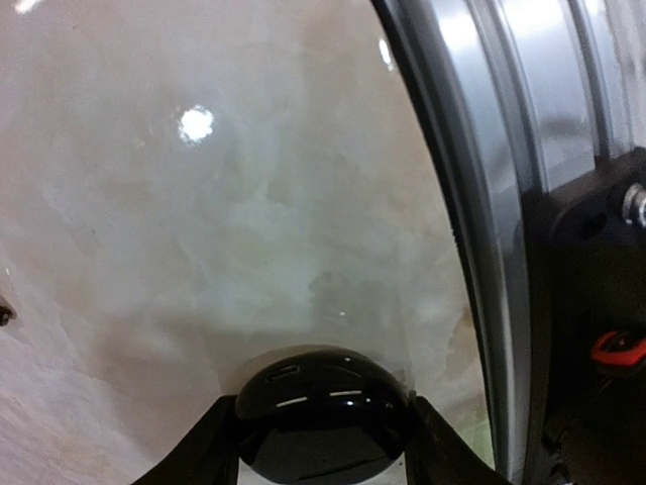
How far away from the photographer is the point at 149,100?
0.06m

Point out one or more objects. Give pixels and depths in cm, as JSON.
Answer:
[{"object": "metal rail", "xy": [505, 253], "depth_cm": 8.1}, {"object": "glossy black charging case", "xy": [321, 434], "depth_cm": 7.7}]

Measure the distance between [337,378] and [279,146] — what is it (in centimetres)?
5.5

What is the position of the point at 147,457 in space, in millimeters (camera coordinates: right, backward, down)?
(-67, -104, 85)

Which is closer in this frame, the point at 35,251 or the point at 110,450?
the point at 35,251

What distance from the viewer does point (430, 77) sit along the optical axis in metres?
0.07

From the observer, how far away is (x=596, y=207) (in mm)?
67

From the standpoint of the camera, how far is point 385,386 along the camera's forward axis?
0.08 m

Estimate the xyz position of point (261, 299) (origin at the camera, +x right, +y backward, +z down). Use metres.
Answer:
(-0.014, -0.081, 0.015)

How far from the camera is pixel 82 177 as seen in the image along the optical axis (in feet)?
0.22

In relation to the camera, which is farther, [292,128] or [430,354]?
[430,354]

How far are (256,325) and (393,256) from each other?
38 millimetres

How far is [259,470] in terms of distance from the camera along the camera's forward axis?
8.2 cm

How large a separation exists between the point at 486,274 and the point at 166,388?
97 millimetres

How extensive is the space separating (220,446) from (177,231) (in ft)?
0.18

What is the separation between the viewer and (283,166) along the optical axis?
70mm

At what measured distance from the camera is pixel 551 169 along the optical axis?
0.243ft
